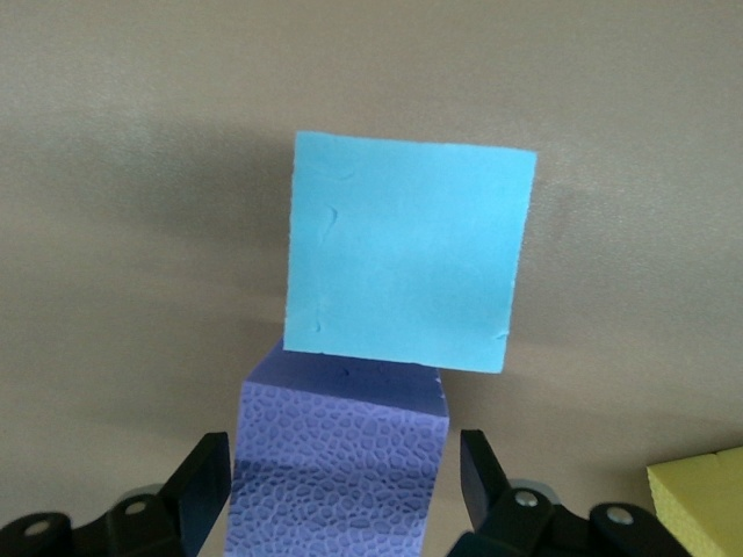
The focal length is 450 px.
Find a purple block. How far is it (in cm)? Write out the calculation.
Pixel: (341, 435)
Edges: (236, 447), (438, 467)
Apparent span = √((438 − 236)² + (467 − 447)²) = 203 px
True span ≈ 5.9 cm
Distance = focal length × true span ÷ apparent span = 450 × 5.9 ÷ 203 = 13.1 cm
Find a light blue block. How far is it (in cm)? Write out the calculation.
Pixel: (409, 229)
Edges: (290, 242), (517, 261)
Apparent span = √((517 − 290)² + (261 − 242)²) = 228 px
True span ≈ 5.9 cm
Distance = focal length × true span ÷ apparent span = 450 × 5.9 ÷ 228 = 11.6 cm
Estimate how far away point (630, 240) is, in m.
0.170
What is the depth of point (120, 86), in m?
0.170
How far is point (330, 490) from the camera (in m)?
0.131
